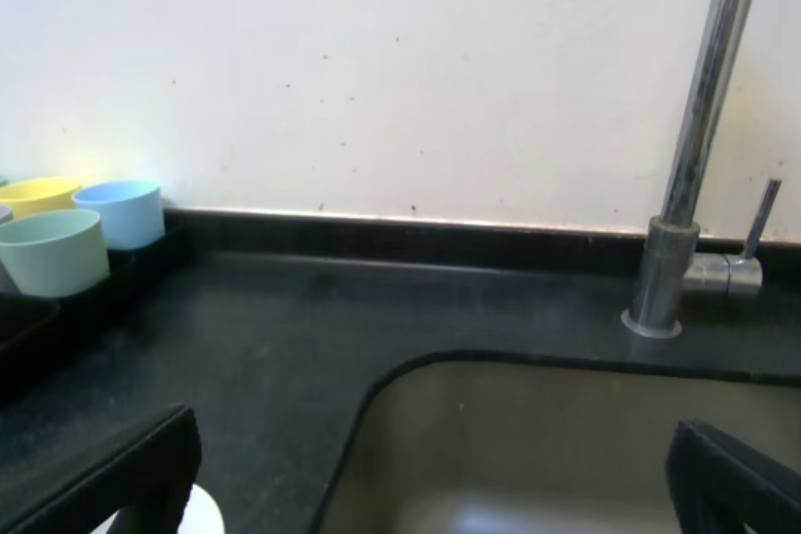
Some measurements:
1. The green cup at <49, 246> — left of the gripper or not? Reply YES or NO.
YES
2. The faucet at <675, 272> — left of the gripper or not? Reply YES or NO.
NO
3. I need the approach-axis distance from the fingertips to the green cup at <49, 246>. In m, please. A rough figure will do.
0.25 m
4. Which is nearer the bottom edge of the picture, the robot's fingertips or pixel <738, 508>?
pixel <738, 508>
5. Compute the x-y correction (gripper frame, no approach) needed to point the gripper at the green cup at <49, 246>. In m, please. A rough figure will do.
left: 0.30 m and down: 0.08 m
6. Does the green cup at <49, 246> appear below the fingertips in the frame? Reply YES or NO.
NO
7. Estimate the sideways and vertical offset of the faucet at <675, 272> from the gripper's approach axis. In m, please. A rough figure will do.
right: 0.18 m and down: 0.10 m
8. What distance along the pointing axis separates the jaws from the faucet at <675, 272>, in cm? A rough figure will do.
26 cm
